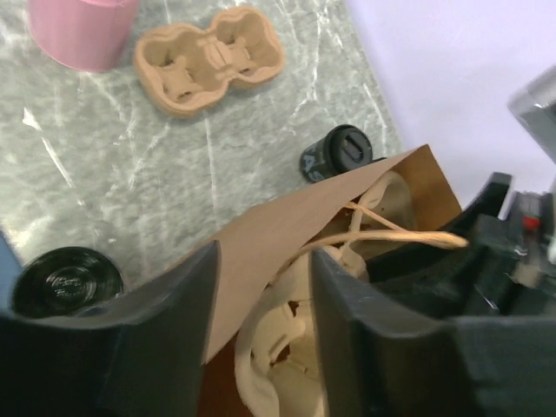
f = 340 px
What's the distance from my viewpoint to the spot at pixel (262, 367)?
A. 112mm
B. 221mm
B. 221mm
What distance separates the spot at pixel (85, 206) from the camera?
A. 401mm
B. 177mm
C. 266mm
A. 401mm
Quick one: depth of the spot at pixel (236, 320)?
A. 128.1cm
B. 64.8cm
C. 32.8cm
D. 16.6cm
D. 16.6cm
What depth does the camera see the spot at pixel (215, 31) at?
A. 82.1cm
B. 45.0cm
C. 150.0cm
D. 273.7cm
B. 45.0cm
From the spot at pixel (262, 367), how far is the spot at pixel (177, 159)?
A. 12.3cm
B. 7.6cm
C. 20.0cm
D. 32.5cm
D. 32.5cm
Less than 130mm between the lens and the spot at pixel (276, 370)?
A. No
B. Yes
A. No
